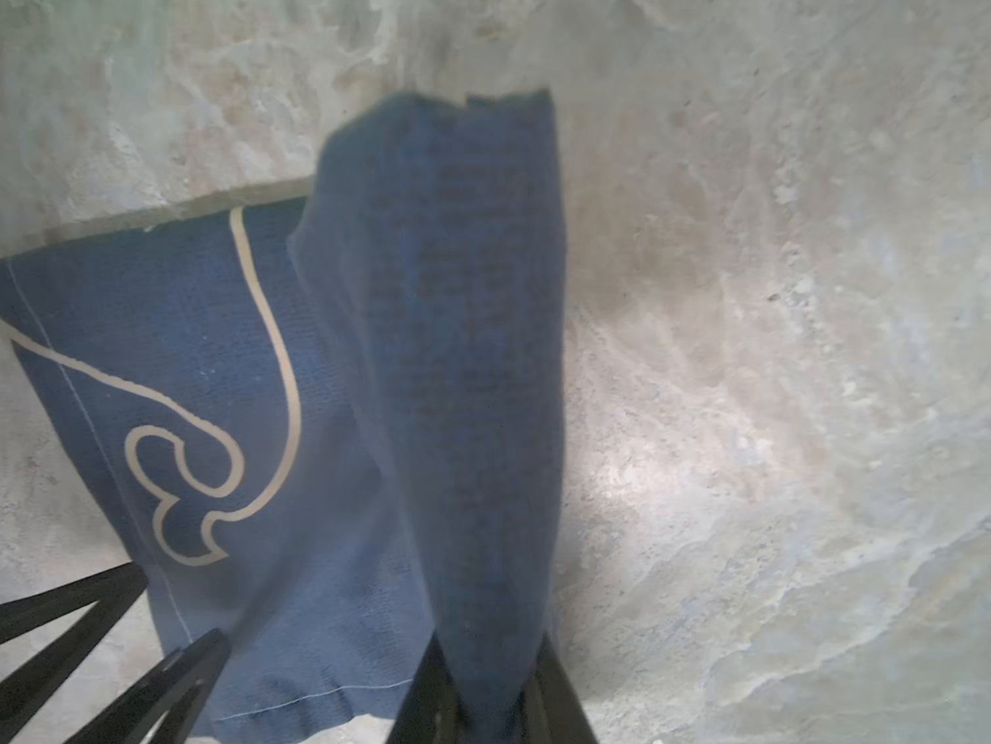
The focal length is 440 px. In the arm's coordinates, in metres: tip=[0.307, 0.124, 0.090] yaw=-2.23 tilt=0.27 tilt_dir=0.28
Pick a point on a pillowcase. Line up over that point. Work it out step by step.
Pillowcase: pixel (200, 372)
Spot straight below the gripper: (539, 451)
Error right in the image ~ -0.138 m
Error up in the image ~ 0.022 m
Image right, in the arm's axes = (cos(yaw), sin(yaw)) = (cos(-2.23), sin(-2.23)) = (-0.612, -0.790)
Image up, in the arm's axes = (-sin(yaw), cos(yaw)) = (0.790, -0.612)
Move = error right * image right + error up * image up = -0.138 * (-0.612, -0.790) + 0.022 * (0.790, -0.612) = (0.102, 0.096) m
Target = tip + move = (0.307, 0.124) + (0.102, 0.096) = (0.409, 0.220) m
Distance to move = sqrt(0.102**2 + 0.096**2) = 0.140 m
Lined up before the move (within 0.02 m)? 0.140 >= 0.02, so no
